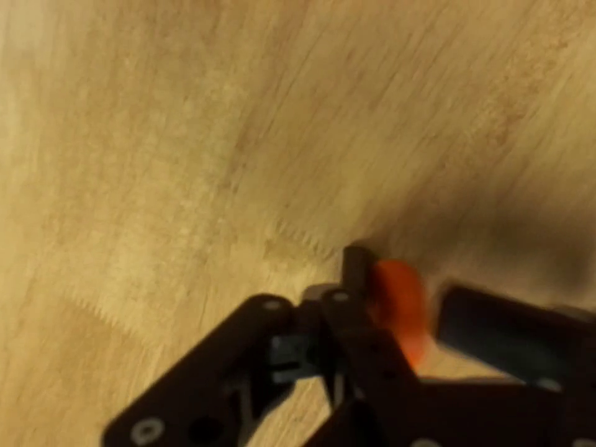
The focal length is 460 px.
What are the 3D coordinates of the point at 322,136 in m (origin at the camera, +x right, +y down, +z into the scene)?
(0.009, -0.030, 0.158)

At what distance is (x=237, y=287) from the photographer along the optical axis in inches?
7.31

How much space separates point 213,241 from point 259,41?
0.077m

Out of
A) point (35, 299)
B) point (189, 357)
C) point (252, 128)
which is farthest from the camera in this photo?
point (35, 299)

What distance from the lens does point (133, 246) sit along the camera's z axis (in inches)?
7.61

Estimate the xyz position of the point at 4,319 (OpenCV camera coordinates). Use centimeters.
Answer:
(-14.3, 4.7, 22.6)

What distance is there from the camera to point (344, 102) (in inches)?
6.03

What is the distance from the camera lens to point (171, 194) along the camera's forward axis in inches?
7.14

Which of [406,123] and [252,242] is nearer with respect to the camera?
[406,123]

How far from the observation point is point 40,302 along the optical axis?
0.711 feet

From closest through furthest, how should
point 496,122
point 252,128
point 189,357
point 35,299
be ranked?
point 189,357 < point 496,122 < point 252,128 < point 35,299

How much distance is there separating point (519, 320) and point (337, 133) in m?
0.082

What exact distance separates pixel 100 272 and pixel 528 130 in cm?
17.7

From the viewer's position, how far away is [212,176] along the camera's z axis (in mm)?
174

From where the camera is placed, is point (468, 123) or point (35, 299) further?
point (35, 299)

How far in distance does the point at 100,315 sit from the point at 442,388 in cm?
16.7

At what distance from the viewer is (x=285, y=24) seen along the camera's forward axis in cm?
15.1

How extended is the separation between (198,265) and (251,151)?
0.175ft

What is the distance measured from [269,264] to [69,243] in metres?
0.092

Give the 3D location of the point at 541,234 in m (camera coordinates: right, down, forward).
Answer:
(0.080, 0.004, 0.148)

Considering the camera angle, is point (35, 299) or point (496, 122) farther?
point (35, 299)

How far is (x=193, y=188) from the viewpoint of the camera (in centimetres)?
17.8

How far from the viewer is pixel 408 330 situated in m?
0.140
